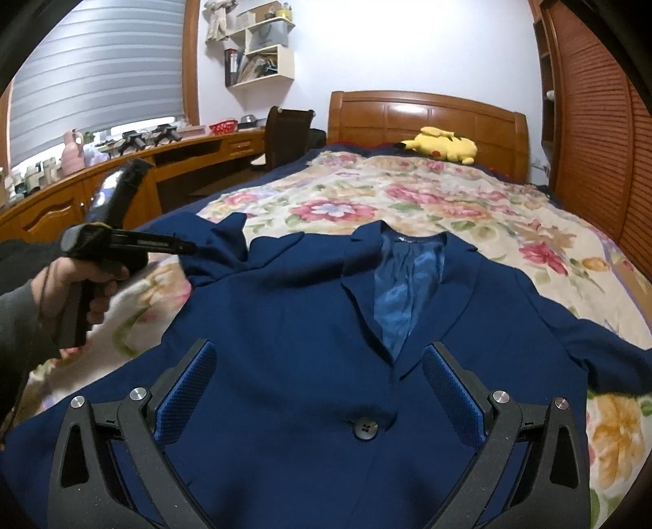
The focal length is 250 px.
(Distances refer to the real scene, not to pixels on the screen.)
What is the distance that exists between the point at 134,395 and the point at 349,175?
1051 millimetres

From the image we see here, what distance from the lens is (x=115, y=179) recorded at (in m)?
0.196

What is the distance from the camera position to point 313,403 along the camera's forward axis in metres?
0.167

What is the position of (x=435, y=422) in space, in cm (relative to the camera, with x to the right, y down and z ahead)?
(9.0, 11.8, 15.2)

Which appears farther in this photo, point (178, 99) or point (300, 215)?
point (178, 99)

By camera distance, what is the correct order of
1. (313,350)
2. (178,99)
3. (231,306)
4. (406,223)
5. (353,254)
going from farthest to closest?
(178,99)
(406,223)
(353,254)
(231,306)
(313,350)

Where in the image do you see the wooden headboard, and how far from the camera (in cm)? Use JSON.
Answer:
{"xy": [428, 118], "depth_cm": 133.4}

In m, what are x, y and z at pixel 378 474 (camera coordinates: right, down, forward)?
(0.040, 0.137, 0.122)

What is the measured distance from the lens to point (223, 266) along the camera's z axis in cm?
30.6

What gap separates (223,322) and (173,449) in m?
0.133

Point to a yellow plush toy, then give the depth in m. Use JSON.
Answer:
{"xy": [443, 147], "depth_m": 1.199}

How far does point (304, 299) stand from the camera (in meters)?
0.294

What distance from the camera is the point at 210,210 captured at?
66.2 centimetres

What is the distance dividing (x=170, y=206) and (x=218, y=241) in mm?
1142

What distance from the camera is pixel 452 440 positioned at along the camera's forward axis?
0.133 meters

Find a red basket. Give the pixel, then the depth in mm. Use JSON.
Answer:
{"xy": [223, 127], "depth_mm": 1507}

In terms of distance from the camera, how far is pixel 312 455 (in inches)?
5.48

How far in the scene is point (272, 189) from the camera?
2.765 feet

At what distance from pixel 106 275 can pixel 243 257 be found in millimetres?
187

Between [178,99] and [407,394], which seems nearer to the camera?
[407,394]
